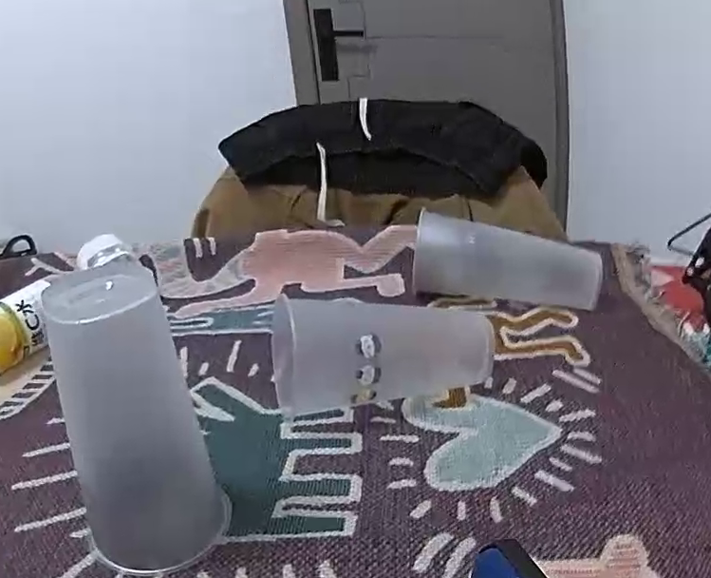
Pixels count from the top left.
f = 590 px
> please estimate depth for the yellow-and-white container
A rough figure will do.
46 cm.
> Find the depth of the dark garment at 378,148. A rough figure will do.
88 cm.
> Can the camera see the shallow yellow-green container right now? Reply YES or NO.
NO.
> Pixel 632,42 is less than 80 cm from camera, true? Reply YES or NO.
NO.
